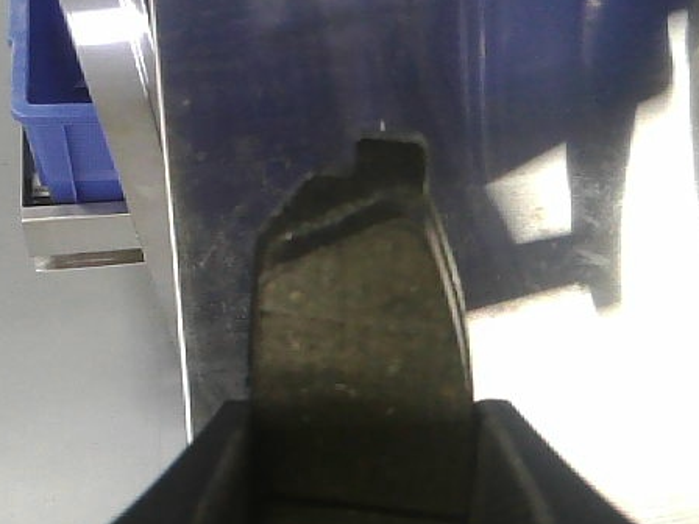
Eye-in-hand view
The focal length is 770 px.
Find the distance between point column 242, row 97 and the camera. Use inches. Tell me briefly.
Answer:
The z-distance from the camera to point column 242, row 97 is 16.9 in.
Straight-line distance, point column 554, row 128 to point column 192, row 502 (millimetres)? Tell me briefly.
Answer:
The distance of point column 554, row 128 from point column 192, row 502 is about 374 mm.
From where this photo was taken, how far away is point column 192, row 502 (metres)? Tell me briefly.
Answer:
Seen from the camera, point column 192, row 502 lies at a depth of 0.088 m.
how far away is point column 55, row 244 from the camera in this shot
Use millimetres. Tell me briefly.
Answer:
The camera sees point column 55, row 244 at a depth of 1031 mm.
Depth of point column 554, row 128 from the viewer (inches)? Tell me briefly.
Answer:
Point column 554, row 128 sits 16.7 in from the camera.
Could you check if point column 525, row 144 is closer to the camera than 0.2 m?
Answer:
No
